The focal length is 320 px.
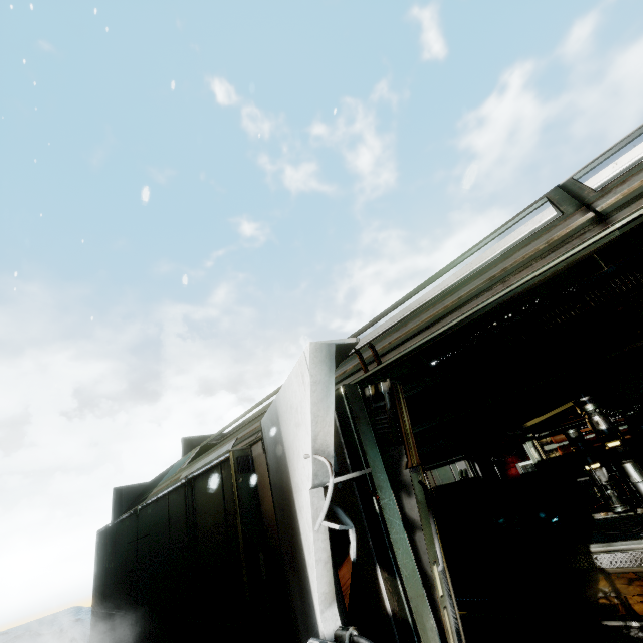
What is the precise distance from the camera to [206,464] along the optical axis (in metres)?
3.86

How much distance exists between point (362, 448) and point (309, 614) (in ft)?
3.20

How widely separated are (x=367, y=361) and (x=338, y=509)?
1264 mm

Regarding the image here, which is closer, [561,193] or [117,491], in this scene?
[561,193]

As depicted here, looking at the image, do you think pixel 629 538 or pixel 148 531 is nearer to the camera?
pixel 148 531

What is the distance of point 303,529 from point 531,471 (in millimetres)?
10329

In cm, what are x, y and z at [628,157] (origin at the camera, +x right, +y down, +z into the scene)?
(358, -192, 375)

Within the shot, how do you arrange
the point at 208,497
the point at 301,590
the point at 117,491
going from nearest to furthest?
the point at 301,590 < the point at 208,497 < the point at 117,491

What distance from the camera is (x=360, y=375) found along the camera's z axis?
270 cm

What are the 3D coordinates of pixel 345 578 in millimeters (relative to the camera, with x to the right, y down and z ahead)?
(122, 1328, 1663)

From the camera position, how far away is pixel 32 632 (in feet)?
35.8

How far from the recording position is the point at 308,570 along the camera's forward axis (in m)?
1.87

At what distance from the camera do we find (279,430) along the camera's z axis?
90.3 inches

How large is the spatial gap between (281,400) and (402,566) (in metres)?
1.25

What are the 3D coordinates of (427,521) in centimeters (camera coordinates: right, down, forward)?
(71, 134, 215)

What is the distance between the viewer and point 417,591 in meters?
1.93

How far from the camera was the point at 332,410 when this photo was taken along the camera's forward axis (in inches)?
69.7

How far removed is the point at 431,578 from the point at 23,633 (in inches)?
639

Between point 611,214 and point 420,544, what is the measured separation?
87.4 inches

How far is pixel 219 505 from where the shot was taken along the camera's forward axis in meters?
3.48

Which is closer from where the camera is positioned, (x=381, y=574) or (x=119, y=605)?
(x=381, y=574)

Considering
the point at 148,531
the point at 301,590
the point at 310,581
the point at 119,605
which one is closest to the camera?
the point at 310,581

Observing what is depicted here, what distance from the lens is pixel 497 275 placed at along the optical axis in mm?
2141
